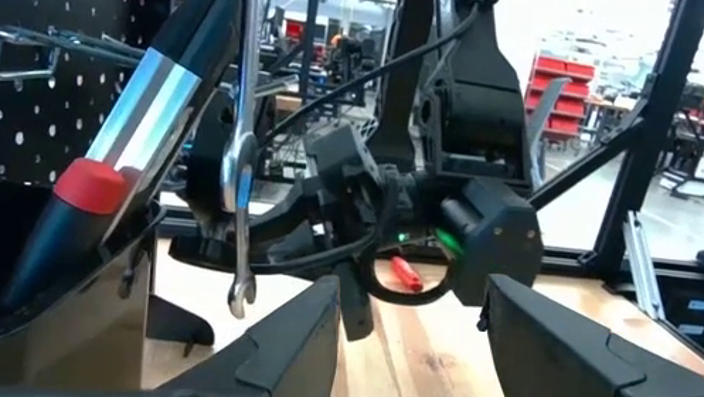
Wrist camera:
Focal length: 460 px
**how far away is the spot at pixel (296, 97) from the camera in this shot**
208.8 cm

**in the picture how much farther away the spot at pixel (150, 68) is than the spot at pixel (312, 331)**
5.9 cm

**How much is the distance from the spot at pixel (312, 331) to the spot at pixel (105, 333)?**
11.1 cm

**Looking at this photo, is the spot at pixel (2, 14) farther from the camera than the spot at pixel (105, 333)? (yes/no)**
yes

**Tell me the distance from the viewpoint to the spot at pixel (245, 356).**
6.5 cm

